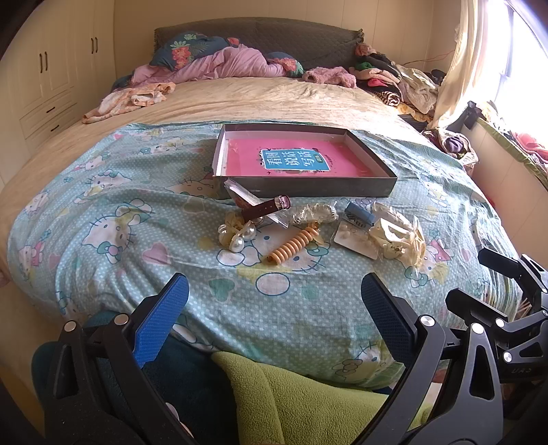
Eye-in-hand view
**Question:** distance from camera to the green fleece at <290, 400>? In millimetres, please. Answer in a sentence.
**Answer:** The distance between the lens and the green fleece at <290, 400> is 126 mm.

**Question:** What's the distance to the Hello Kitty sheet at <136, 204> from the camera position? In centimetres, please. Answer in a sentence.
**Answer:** The camera sees the Hello Kitty sheet at <136, 204> at a depth of 27.0 cm.

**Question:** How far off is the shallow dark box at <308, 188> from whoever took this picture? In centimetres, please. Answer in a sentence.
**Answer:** The distance between the lens and the shallow dark box at <308, 188> is 31.0 cm.

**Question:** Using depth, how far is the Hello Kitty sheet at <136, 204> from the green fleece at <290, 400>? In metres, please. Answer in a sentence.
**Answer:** Taking depth into account, the Hello Kitty sheet at <136, 204> and the green fleece at <290, 400> are 0.314 m apart.

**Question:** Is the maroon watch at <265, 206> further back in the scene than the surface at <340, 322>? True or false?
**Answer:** True.

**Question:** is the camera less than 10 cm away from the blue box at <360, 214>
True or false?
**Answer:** False.

